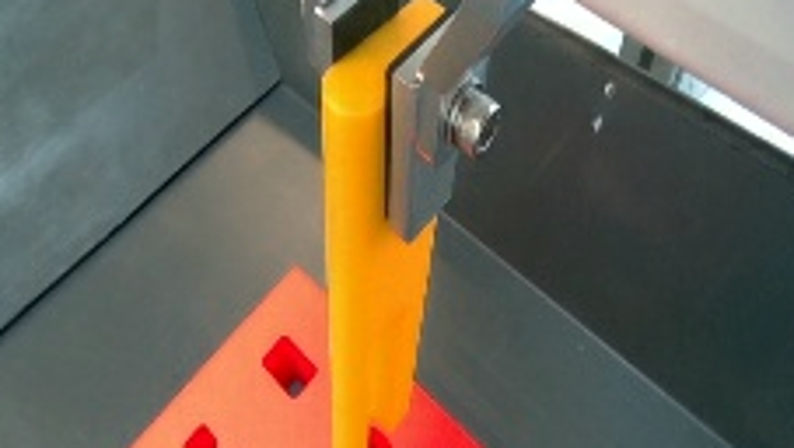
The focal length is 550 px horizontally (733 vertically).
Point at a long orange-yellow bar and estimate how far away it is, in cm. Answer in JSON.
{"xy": [376, 278], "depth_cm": 16.8}
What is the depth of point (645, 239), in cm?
38.0
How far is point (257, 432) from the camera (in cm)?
36.1
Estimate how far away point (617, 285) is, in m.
0.407
